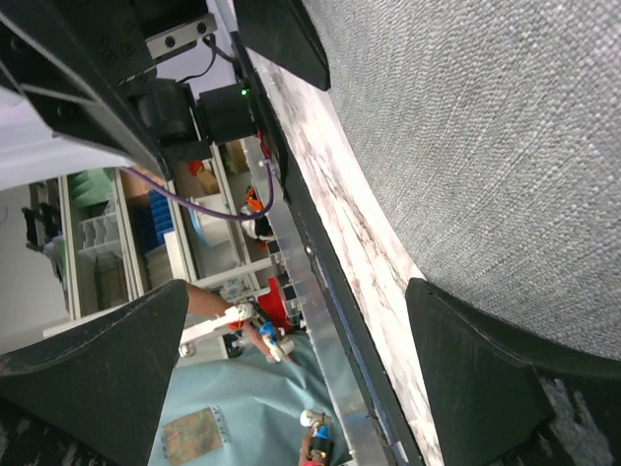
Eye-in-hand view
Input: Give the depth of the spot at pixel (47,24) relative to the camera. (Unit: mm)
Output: 131 millimeters
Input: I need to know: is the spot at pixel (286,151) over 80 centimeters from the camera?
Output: Nope
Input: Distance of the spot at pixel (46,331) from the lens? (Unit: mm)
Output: 2173 millimeters
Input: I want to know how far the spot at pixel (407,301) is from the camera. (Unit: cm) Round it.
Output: 15 centimeters
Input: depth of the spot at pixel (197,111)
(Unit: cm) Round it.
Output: 44 centimeters
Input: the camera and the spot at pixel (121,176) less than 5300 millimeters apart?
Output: Yep
